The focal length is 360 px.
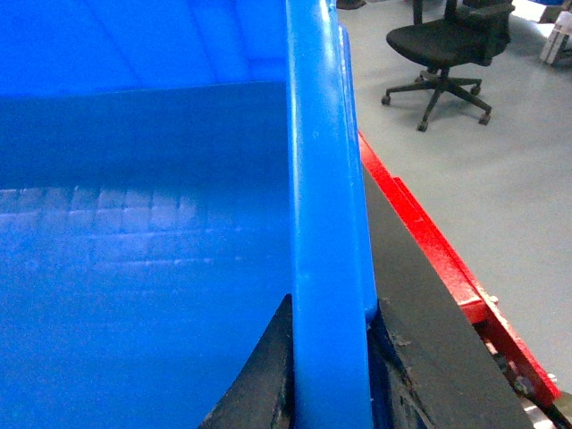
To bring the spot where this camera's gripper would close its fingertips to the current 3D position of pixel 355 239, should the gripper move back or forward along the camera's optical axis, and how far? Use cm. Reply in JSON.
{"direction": "back", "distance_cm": 2.4}

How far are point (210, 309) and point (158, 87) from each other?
168mm

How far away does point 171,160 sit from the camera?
273mm

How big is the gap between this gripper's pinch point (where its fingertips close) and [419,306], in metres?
0.309

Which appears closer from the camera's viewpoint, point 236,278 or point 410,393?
point 410,393

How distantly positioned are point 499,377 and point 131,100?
0.396m

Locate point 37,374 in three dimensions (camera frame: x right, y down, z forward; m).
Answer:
(-0.163, 0.098, 0.225)

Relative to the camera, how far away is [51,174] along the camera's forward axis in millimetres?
278

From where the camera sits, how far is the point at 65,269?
25.1 cm

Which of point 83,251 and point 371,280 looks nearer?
point 371,280

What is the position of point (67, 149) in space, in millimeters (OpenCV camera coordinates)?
(-176, -56, 277)

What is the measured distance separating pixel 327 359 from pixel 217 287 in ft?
0.573

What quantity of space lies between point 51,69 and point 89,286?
0.158 m

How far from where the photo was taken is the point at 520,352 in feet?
1.232

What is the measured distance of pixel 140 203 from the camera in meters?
0.267

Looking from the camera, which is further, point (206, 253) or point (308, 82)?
point (206, 253)

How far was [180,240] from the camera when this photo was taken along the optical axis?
251 millimetres

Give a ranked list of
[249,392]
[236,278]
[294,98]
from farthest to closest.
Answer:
[236,278]
[294,98]
[249,392]

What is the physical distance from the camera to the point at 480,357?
338 mm

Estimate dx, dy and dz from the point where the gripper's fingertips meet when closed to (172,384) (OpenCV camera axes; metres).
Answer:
(-0.081, 0.076, 0.111)

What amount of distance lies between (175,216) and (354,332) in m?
0.215

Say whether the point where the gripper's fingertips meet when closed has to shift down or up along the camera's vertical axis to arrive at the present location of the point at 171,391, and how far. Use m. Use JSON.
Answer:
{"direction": "down", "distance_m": 0.080}

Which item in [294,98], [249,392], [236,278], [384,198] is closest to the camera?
[249,392]

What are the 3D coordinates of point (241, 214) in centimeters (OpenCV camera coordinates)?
(-3.6, -0.4, 25.5)

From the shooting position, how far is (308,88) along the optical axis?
0.093 meters

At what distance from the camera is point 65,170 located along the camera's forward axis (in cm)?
27.8

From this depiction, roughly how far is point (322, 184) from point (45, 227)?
268 mm
